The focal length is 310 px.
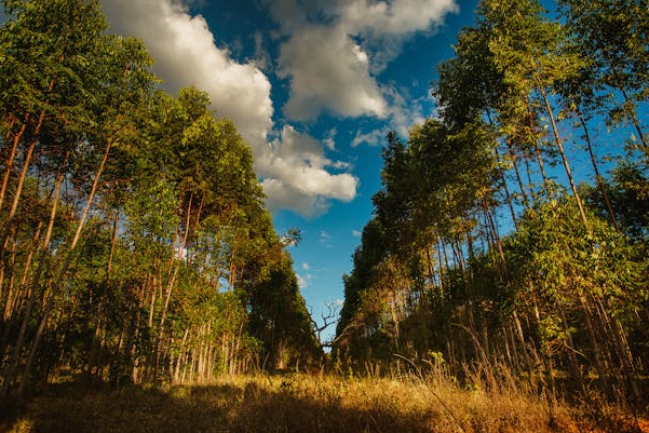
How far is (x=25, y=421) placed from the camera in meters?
7.48

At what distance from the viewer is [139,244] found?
1447cm

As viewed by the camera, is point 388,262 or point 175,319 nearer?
point 175,319

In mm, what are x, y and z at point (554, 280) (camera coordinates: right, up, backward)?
(5673, -1558, -7792)

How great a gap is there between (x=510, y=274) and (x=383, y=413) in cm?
843

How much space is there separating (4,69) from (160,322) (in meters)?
10.6

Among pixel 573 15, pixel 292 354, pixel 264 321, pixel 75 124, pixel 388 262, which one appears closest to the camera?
pixel 75 124

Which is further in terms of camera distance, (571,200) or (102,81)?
(102,81)

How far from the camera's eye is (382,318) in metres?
29.9

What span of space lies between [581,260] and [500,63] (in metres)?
6.84

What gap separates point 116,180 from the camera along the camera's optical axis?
11955mm

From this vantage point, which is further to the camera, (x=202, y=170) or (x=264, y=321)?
(x=264, y=321)

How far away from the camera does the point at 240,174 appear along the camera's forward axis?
709 inches

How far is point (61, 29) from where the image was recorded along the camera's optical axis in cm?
956

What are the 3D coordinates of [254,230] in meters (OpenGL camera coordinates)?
(-4.79, -0.93, -21.43)

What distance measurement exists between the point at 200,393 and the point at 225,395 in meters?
2.05

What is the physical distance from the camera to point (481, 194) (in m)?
13.1

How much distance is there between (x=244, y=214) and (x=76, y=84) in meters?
10.4

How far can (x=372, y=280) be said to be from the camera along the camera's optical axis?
84.9 feet

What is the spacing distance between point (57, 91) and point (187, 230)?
8.21m

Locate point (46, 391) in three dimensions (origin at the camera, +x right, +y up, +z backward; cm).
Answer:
(-1048, -659, -1210)

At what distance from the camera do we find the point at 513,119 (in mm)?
10728

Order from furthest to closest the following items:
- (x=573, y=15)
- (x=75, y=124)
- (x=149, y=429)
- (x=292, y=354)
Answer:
(x=292, y=354)
(x=573, y=15)
(x=75, y=124)
(x=149, y=429)
